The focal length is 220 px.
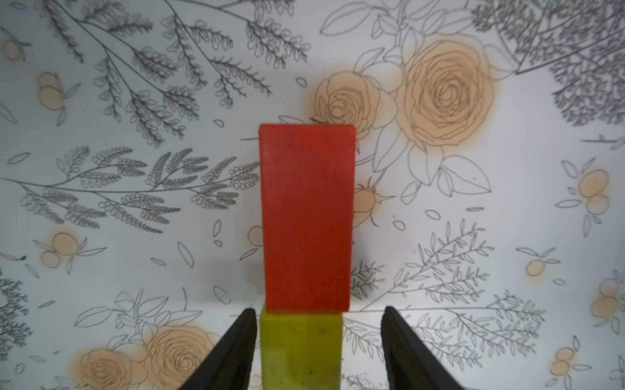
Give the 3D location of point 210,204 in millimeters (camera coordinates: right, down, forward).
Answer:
(-47, 5, 99)

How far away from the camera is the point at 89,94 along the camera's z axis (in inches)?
3.56

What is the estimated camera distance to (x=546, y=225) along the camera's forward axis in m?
0.10

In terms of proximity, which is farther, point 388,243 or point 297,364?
point 388,243

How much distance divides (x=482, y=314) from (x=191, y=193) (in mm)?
150

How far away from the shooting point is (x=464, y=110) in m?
0.09

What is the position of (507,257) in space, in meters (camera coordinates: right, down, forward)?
(0.091, 0.029, 0.104)

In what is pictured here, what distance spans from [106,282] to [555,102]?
0.22 m

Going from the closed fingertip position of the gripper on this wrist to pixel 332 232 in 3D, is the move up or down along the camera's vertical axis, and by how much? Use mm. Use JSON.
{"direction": "up", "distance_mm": 39}

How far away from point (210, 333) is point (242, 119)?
10.0 cm

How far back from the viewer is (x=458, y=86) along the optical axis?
0.09m

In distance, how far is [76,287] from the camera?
10.7cm

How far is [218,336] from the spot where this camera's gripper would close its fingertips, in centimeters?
5.5

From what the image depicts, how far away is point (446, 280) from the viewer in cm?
10.6

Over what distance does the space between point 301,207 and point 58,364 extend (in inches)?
6.32

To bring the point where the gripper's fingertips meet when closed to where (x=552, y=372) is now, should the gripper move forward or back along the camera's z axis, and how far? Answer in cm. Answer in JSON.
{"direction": "forward", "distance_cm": 2.0}

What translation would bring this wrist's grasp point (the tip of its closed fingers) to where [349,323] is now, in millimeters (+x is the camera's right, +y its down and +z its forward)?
(17, 11, 15)

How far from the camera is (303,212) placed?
0.07 metres

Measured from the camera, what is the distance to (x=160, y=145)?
0.09 metres

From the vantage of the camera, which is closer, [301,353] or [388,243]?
[301,353]

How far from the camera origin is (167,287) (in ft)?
0.35

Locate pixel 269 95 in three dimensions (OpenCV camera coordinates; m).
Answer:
(-0.019, -0.038, 0.091)

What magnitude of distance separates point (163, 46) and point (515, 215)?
0.17m

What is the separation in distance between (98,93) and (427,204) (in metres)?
0.15
